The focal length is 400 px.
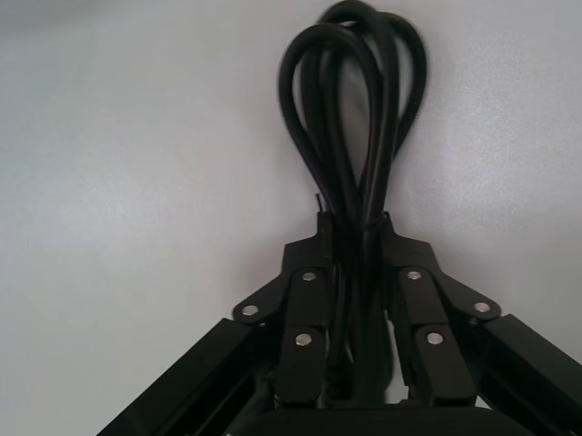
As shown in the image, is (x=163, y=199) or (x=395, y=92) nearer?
(x=395, y=92)

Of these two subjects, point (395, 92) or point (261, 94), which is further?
point (261, 94)

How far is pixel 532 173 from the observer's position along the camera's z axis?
0.545ft

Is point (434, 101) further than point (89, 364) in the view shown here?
No

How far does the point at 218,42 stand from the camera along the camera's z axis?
178 millimetres

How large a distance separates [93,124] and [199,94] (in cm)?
5.3

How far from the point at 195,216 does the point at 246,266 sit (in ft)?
0.111

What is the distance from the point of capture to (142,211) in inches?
7.70

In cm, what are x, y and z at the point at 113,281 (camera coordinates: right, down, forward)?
(-8.7, 3.1, 20.3)

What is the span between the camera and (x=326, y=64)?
153 mm

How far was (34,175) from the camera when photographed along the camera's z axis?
0.653 feet

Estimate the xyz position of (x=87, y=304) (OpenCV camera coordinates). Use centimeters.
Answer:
(-10.1, 4.4, 20.7)

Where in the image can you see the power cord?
[353, 110]

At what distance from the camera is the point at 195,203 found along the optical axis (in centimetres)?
19.2

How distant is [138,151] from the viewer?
0.191 metres

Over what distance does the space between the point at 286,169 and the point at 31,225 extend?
12.8cm

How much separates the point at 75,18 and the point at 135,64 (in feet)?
0.100

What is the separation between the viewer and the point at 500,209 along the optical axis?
17.1 cm
